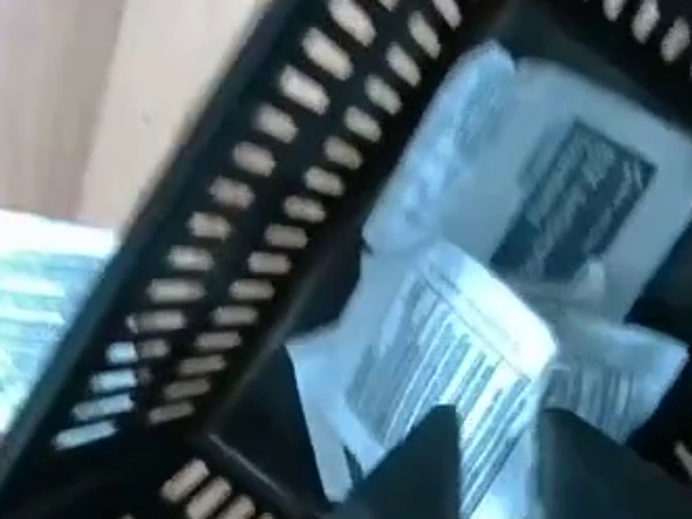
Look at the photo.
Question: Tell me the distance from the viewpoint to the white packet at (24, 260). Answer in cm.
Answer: Approximately 16.5 centimeters

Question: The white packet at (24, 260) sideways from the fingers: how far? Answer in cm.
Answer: 11.3 centimeters left

